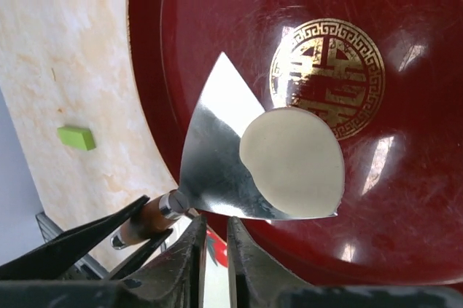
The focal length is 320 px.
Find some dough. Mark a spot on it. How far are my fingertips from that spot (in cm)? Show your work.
Where the fingertips would meet: pixel (217, 220), depth ≈ 14.9 cm
Dough: pixel (290, 151), depth ≈ 13.8 cm
Ahead = object depth - fingertip depth = 13.8 - 14.9 = -1.1 cm
Right of the fingertips ≈ 3.2 cm
Down from the fingertips ≈ -3.2 cm
Straight-line distance = sqrt(ahead^2 + right^2 + down^2) = sqrt((-1.1)^2 + 3.2^2 + (-3.2)^2) = 4.7 cm
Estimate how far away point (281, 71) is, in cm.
19.6
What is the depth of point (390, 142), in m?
0.17
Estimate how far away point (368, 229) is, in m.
0.20
